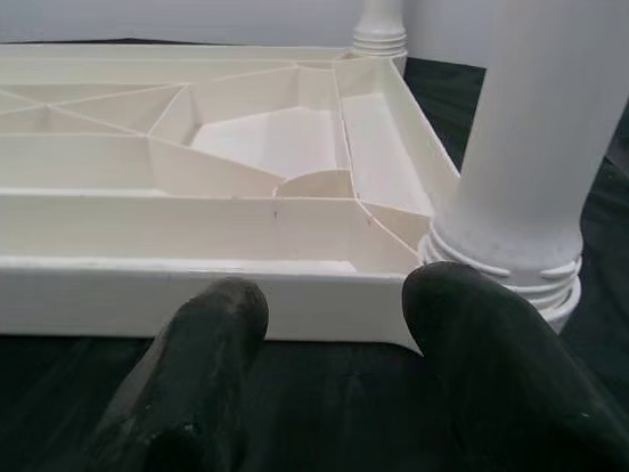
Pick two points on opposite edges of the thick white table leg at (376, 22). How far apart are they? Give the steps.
Physical span ≈ 4.6 cm
Endpoints: (359, 22), (402, 22)
Span in pixels = 402 − 359 = 43 px
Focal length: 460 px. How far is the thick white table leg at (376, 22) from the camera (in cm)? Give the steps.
Distance from the camera = focal length × physical span / span in pixels = 460 × 4.6 / 43 = 49.2 cm
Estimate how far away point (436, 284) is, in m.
0.089
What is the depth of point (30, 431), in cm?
15.1
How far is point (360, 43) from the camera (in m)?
0.487
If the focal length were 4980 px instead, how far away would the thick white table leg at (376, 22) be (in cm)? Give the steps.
Distance from the camera = focal length × physical span / span in pixels = 4980 × 4.6 / 43 = 532.7 cm
